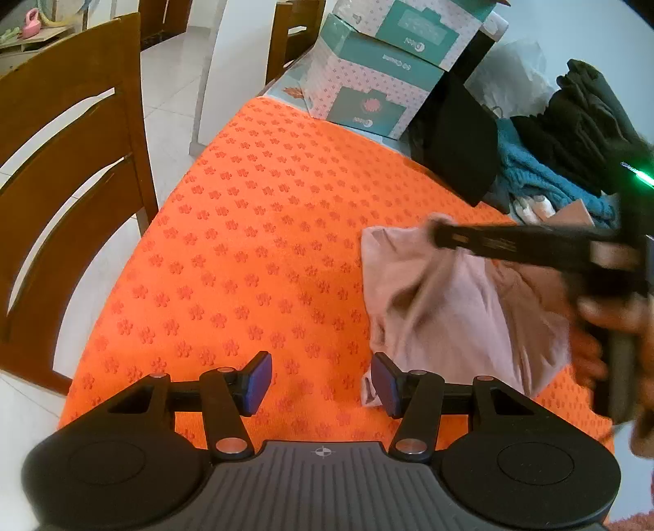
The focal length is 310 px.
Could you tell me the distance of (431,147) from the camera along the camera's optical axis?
39.4 centimetres

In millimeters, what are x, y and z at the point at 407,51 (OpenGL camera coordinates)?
(111, 310, -306)

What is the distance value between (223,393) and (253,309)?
5.58 inches

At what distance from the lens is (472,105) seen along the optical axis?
43.9 centimetres

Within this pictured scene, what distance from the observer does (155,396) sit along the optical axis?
0.253 ft

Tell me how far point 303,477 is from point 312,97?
454 mm

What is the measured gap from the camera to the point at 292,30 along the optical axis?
62.2 cm

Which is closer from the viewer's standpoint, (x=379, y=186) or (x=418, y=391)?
(x=418, y=391)

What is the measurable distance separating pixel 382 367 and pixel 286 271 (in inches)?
5.87

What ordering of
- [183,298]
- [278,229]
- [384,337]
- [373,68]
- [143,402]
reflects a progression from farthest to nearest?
[373,68] → [278,229] → [384,337] → [183,298] → [143,402]

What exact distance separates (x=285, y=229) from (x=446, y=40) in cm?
34.6

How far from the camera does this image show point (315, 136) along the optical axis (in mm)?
369

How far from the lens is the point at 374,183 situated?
36.4 cm

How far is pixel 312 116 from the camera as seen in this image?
39.4 centimetres

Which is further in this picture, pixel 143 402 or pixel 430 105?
pixel 430 105

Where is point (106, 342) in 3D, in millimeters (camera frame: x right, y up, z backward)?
(-147, -38, -168)

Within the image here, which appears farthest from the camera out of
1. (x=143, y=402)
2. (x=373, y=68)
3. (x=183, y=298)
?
(x=373, y=68)

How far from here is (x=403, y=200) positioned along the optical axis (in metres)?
0.37

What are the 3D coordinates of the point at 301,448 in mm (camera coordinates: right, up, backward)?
(-5, -36, -61)

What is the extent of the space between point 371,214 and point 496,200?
295 millimetres

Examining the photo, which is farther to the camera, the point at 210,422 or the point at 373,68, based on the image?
the point at 373,68

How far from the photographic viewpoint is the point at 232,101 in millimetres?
1108

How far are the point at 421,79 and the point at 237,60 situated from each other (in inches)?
37.47
